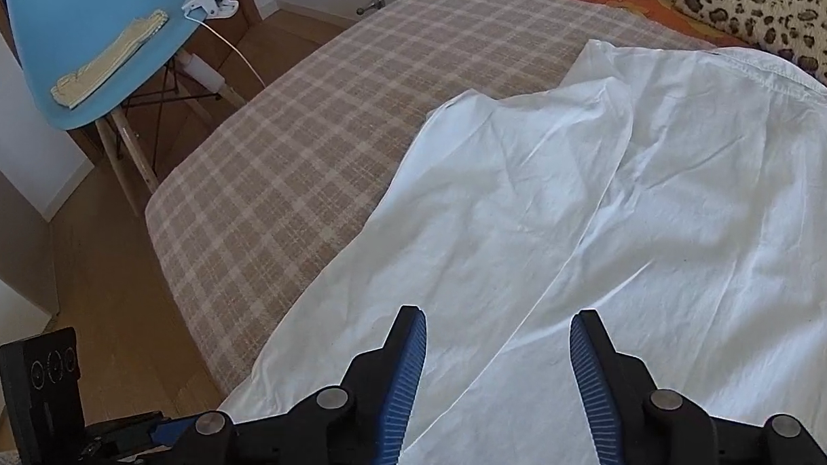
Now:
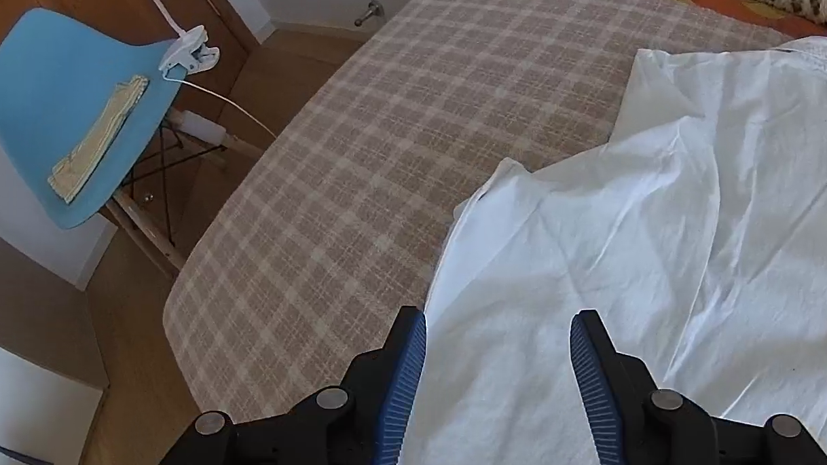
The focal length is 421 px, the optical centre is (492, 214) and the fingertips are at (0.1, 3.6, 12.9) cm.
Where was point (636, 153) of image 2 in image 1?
[570, 98]
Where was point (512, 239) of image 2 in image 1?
[467, 139]
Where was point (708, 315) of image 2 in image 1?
[613, 211]
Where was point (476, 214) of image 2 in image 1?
[442, 118]
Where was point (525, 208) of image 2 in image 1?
[480, 117]
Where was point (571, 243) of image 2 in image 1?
[510, 144]
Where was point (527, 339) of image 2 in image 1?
[467, 210]
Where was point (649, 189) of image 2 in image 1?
[576, 119]
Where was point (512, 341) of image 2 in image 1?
[454, 210]
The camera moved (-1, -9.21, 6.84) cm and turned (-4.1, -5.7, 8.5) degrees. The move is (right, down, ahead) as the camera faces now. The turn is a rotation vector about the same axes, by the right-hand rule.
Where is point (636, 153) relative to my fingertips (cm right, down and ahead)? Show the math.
Match in image 1: (570, 98)
Lens distortion: small
Without the rotation = (570, 98) rotated by (4.1, 5.7, -8.5) degrees = (595, 48)
Disparity in y = 48 - 153 = -105 px
Pixels from centre = 48 - 214 = -166 px
Depth = (focal length · move down - pixels from centre · move ahead) / disparity = (421 · (-9.21) - (-166) · 6.84) / (-105) = (-3877.41 - (-1135.44)) / (-105) = -2741.97 / (-105) = 26.1 cm
Right of the camera ≈ 9.4 cm
Down from the camera ≈ -4.0 cm
Offset = (right, down, depth) - fingertips = (9.4, -4.0, 26.1) - (0.1, 3.6, 12.9) = (9.3, -7.6, 13.2) cm
Is that point where the fingertips would close? no
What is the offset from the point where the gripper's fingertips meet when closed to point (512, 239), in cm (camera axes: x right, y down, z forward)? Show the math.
Match in image 1: (467, 139)
Lens distortion: small
Without the rotation = (467, 139) rotated by (4.1, 5.7, -8.5) degrees = (496, 109)
Disparity in y = 109 - 239 = -130 px
Pixels from centre = 109 - 214 = -105 px
Depth = (focal length · move down - pixels from centre · move ahead) / disparity = (421 · (-9.21) - (-105) · 6.84) / (-130) = (-3877.41 - (-718.2)) / (-130) = -3159.21 / (-130) = 24.3 cm
Right of the camera = (x - centre x) · depth / focal length = (512 - 492) · 24.3 / 421 = 1.2 cm
Down from the camera = (y - centre y) · depth / focal length = (239 - 214) · 24.3 / 421 = 1.4 cm
Offset = (right, down, depth) - fingertips = (1.2, 1.4, 24.3) - (0.1, 3.6, 12.9) = (1.1, -2.2, 11.4) cm
Is that point where the fingertips would close? no
